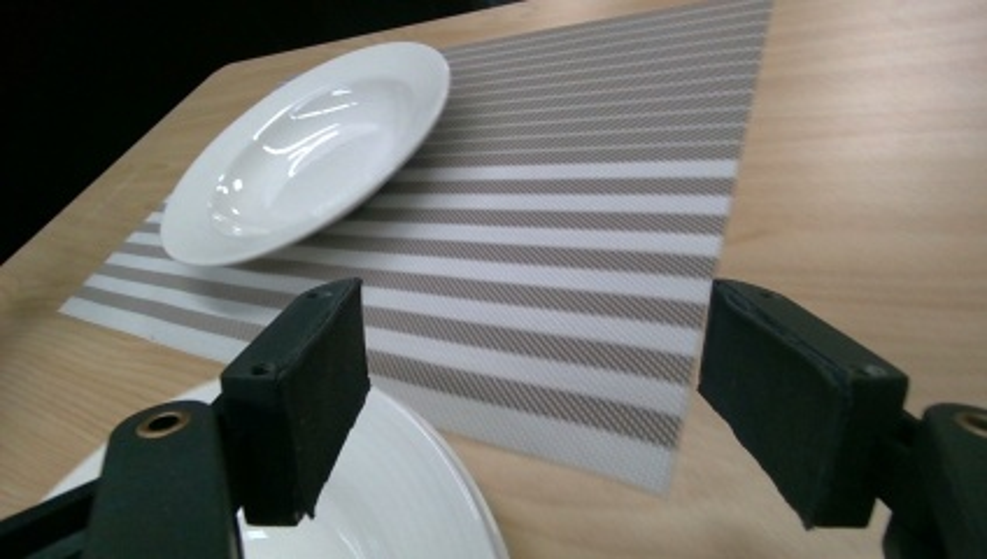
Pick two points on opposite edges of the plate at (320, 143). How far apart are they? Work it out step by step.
True span ~ 20.4 cm
Opposite edges: (173, 255), (441, 54)
Span in the image = sqrt((441 - 173)**2 + (255 - 54)**2) = 335 px
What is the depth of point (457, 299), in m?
0.236
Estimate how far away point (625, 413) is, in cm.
17.5
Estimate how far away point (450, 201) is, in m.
0.285
